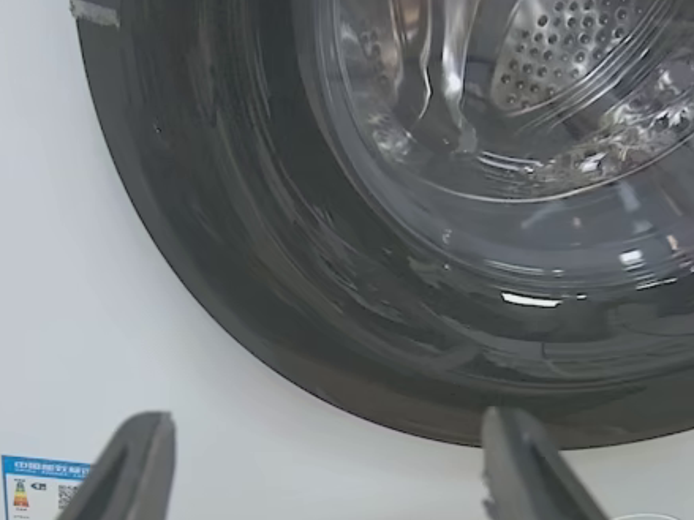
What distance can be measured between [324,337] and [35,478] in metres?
0.23

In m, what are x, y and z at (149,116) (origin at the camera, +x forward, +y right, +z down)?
(0.358, -0.091, -0.066)

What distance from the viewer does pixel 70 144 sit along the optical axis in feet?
1.23

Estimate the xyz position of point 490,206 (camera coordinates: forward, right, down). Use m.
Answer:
(0.443, 0.081, -0.031)

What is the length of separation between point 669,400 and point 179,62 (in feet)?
1.10

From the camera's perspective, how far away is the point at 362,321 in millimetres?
432

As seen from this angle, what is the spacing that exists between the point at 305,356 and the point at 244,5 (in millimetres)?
189

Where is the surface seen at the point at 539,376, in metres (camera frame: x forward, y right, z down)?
(0.448, 0.112, 0.068)

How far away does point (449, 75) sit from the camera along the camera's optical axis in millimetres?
414

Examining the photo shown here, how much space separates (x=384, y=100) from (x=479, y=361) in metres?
0.16

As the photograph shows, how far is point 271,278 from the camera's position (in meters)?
0.41

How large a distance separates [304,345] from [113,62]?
17.9 cm

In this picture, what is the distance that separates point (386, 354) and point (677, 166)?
19.6 cm

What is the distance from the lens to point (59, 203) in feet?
1.29

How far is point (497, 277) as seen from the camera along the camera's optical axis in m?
0.44

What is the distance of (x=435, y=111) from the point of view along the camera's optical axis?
420 mm

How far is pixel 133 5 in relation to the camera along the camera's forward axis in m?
0.33

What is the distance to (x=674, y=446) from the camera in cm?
52.4
